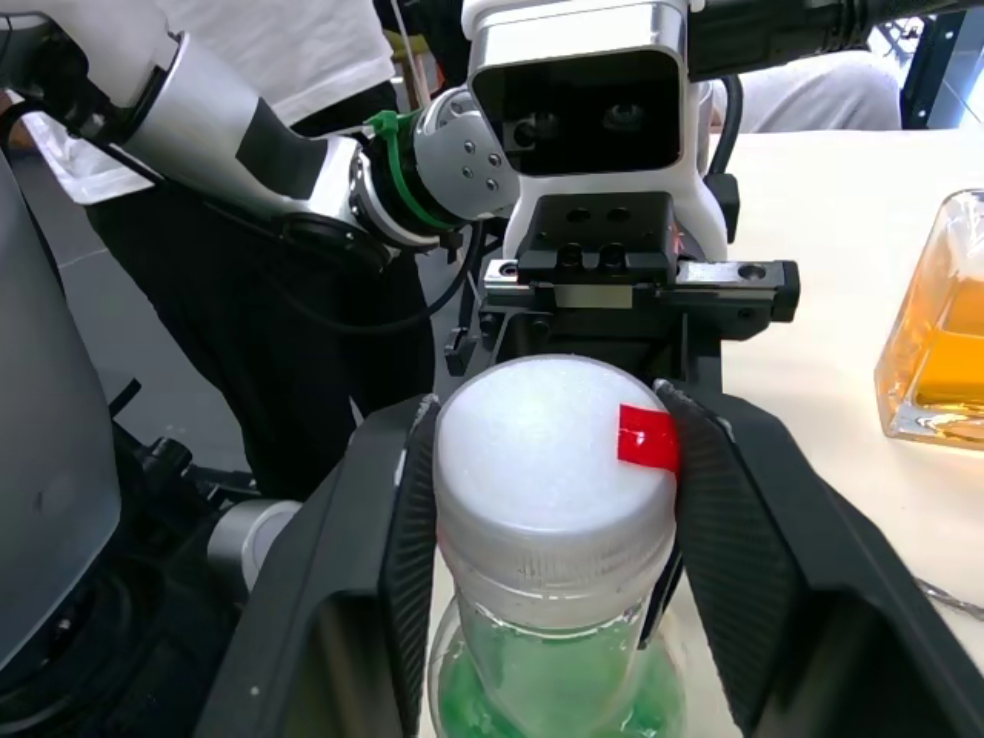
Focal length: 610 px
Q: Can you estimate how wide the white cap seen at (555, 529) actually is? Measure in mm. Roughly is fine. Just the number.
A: 33
